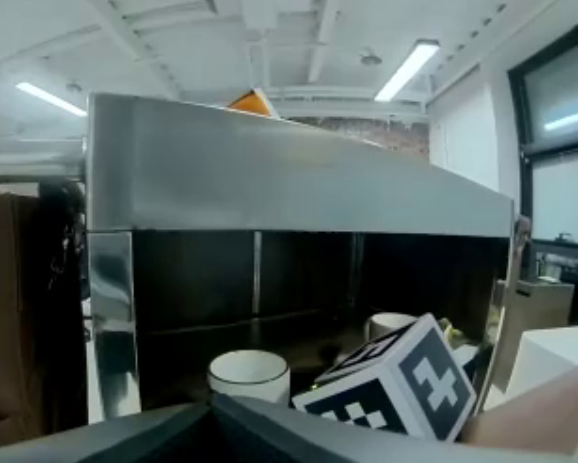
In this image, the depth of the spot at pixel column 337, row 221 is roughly 24cm.
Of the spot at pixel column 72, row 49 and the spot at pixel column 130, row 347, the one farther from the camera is the spot at pixel column 72, row 49.
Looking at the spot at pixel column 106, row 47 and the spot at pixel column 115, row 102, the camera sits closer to the spot at pixel column 115, row 102.
